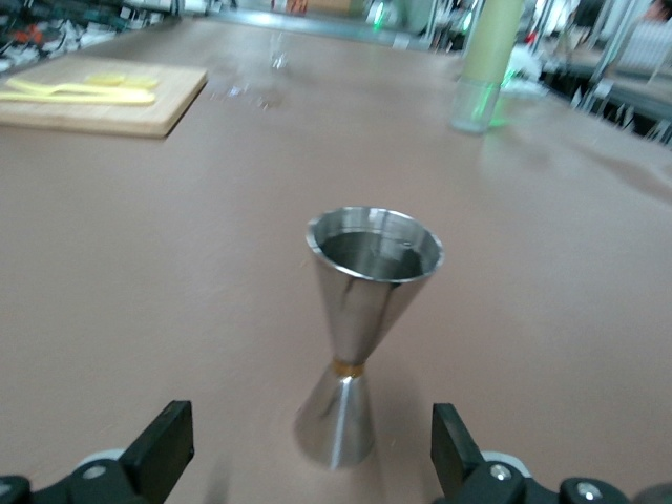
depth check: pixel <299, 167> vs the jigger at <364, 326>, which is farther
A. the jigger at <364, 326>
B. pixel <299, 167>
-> B
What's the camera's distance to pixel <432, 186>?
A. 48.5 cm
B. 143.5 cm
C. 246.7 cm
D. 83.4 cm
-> A
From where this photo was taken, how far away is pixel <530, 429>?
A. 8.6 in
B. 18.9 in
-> A
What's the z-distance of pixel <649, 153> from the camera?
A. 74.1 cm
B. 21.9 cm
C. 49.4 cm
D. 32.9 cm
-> A
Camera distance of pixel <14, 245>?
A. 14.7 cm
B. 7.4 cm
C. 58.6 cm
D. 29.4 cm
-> D
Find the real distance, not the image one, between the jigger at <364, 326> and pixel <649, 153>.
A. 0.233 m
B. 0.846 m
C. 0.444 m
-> B
